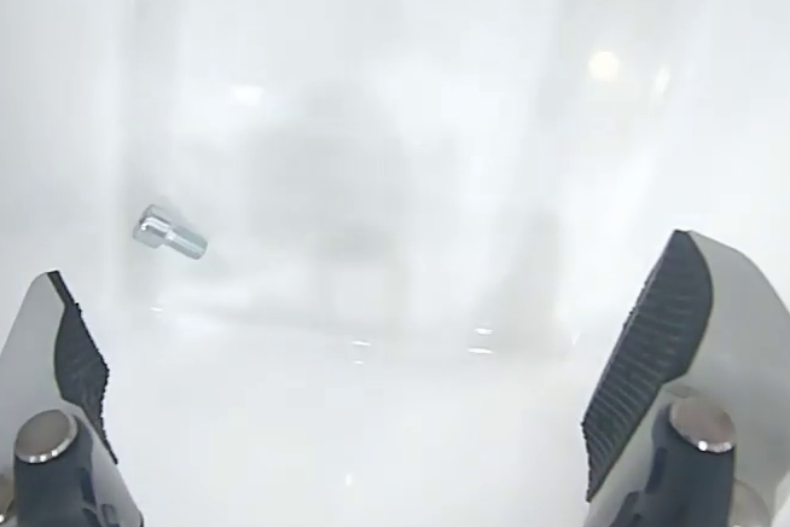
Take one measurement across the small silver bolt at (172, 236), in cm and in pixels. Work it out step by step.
Physical span ≈ 2.4 cm
Opposite edges: (139, 217), (204, 254)
Span in the image = √((204 - 139)² + (254 - 217)²) = 75 px
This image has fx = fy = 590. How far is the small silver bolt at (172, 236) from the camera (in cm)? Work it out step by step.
Distance = focal length × physical span / span in the image = 590 × 2.4 / 75 = 18.9 cm
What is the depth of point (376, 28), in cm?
17.4
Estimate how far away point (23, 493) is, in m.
0.072
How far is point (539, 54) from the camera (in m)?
0.182
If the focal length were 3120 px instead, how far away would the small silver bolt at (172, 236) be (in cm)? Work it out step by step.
Distance = focal length × physical span / span in the image = 3120 × 2.4 / 75 = 99.8 cm
